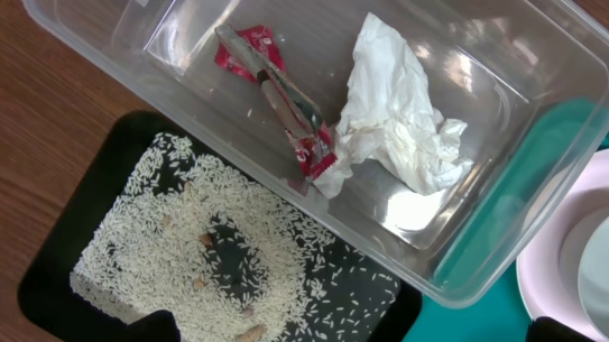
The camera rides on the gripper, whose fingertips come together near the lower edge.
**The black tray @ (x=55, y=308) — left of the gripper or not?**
Yes

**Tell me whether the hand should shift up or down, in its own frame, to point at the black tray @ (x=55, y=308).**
Down

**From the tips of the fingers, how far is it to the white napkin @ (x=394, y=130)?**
19.2 cm

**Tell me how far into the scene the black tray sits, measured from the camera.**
31.1 cm

